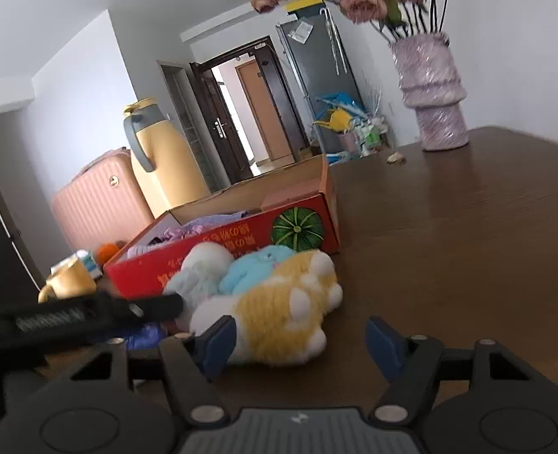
<question>How far does the camera sit from the yellow thermos? In cm, please. A rough figure will do.</question>
<answer>Its depth is about 62 centimeters.</answer>
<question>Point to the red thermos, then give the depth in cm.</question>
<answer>I can't see the red thermos here.</answer>
<question>Guess how far the red box @ (233, 243) is from the lens. In cm, please. A rough figure will do.</question>
<answer>About 36 centimeters.</answer>
